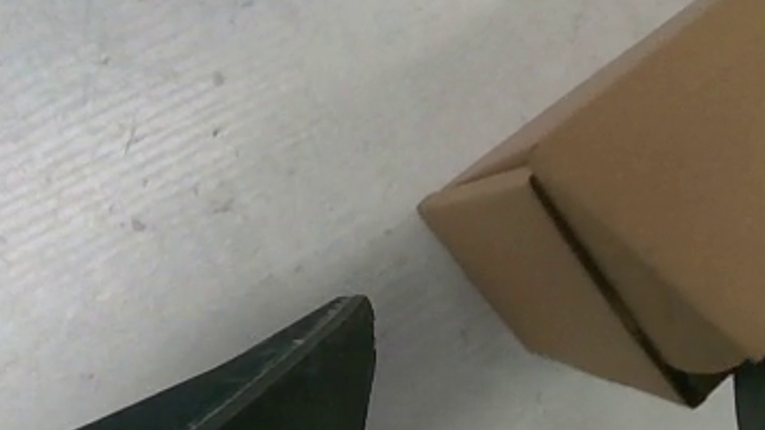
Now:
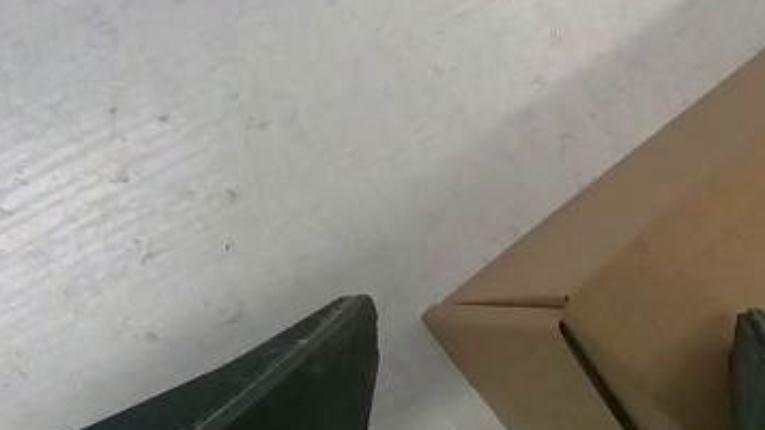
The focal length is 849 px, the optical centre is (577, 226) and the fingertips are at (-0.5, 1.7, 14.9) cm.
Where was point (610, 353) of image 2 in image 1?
[583, 205]
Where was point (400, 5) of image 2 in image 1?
out of view
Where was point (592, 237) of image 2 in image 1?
[586, 100]
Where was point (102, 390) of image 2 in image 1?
[90, 282]
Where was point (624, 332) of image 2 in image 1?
[599, 178]
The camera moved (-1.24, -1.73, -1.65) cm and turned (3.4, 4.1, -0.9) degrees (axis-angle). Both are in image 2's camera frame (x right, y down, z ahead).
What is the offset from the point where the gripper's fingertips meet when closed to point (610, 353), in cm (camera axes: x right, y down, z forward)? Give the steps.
Same point in image 1: (583, 205)
Lens distortion: small
Without the rotation = (583, 205) rotated by (-3.4, -4.1, 0.9) degrees = (522, 255)
Disparity in y = 255 - 353 = -98 px
Pixels from centre = 255 - 226 = 29 px
Depth = (focal length · move down - pixels from centre · move ahead) / disparity = (849 · (-1.73) - 29 · (-1.65)) / (-98) = (-1468.77 - (-47.85)) / (-98) = -1420.92 / (-98) = 14.5 cm
Right of the camera = (x - centre x) · depth / focal length = (610 - 577) · 14.5 / 849 = 0.6 cm
Down from the camera = (y - centre y) · depth / focal length = (353 - 226) · 14.5 / 849 = 2.2 cm
From the fingertips = (right, down, depth) - fingertips = (0.6, 2.2, 14.5) - (-0.5, 1.7, 14.9) = (1.1, 0.5, -0.4) cm
Between the fingers? yes
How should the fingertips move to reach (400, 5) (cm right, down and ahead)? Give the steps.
Same point in image 1: out of view, so can't triangulate
Estimated depth ≈ 23.9 cm
Right of the camera = (x - centre x) · depth / focal length = (400 - 577) · 23.9 / 849 = -5.0 cm
Down from the camera = (y - centre y) · depth / focal length = (5 - 226) · 23.9 / 849 = -6.2 cm
From the fingertips = (right, down, depth) - fingertips = (-5.0, -6.2, 23.9) - (-0.5, 1.7, 14.9) = (-4.5, -7.9, 9.0) cm
Between the fingers? no
